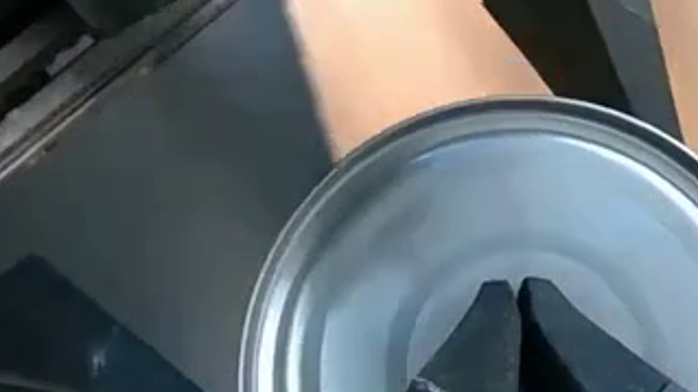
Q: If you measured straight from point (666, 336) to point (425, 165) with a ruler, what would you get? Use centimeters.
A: It comes to 5.0 cm.
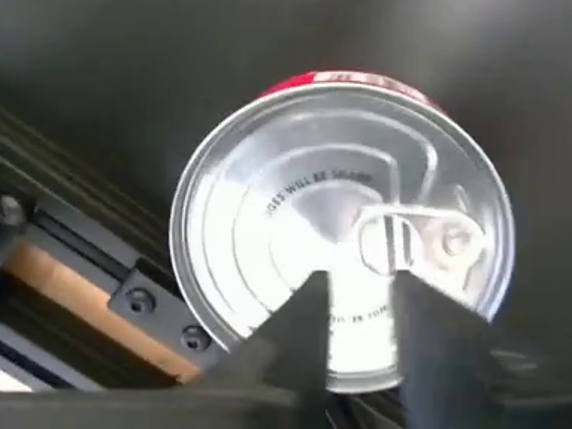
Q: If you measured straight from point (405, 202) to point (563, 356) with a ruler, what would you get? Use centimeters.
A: It comes to 10.8 cm.
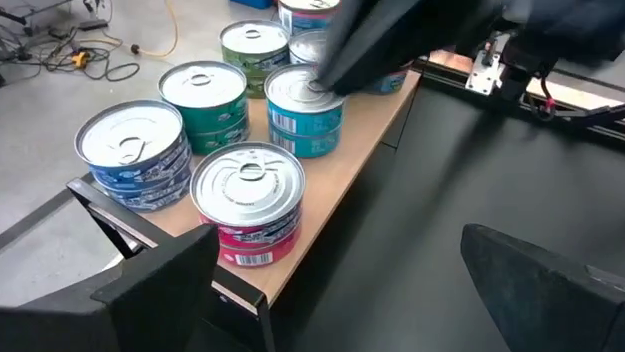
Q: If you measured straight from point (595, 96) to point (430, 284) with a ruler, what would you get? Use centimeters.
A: It comes to 63.0 cm.
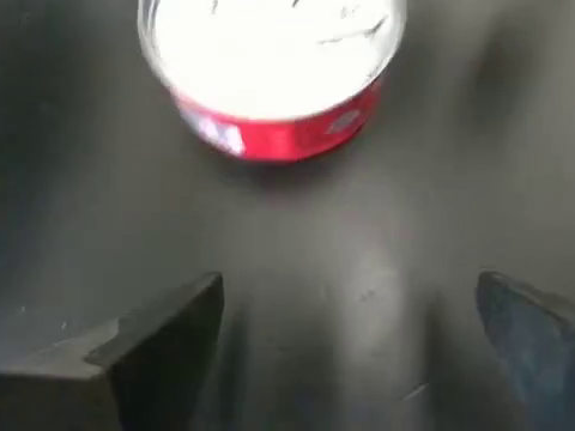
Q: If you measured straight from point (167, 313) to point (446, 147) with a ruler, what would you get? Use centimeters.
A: It comes to 12.6 cm.
